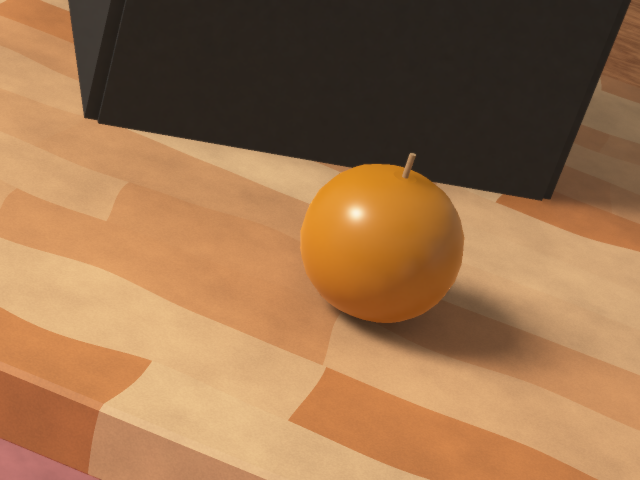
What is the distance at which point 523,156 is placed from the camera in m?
0.707

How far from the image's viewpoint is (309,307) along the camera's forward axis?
1.811 ft

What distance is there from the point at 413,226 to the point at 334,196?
0.112 feet

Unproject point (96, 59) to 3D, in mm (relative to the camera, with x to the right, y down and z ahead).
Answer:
(-105, -85, 639)

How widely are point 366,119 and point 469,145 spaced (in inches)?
2.28

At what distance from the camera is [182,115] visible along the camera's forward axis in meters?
0.656

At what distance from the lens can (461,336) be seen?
1.860 feet

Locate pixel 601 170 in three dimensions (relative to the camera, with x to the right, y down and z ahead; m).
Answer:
(0.163, -0.040, 0.791)

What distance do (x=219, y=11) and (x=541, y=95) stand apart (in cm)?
17.2

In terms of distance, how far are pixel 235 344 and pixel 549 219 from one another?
0.249m

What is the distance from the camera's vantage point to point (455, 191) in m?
0.701

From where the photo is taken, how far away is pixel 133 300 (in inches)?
20.39

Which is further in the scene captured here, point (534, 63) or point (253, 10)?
point (534, 63)

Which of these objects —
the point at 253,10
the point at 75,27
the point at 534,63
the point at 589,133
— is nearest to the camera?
the point at 253,10

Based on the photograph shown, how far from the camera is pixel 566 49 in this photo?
681 millimetres

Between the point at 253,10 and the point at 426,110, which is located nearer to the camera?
the point at 253,10

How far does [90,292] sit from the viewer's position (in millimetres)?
514

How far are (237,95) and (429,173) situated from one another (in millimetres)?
111

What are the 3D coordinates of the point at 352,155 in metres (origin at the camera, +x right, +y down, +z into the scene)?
(0.016, -0.042, 0.686)

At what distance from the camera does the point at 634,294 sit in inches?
25.70

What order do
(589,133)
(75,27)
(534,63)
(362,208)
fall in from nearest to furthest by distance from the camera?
(362,208), (534,63), (75,27), (589,133)

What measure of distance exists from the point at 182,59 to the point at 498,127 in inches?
6.57
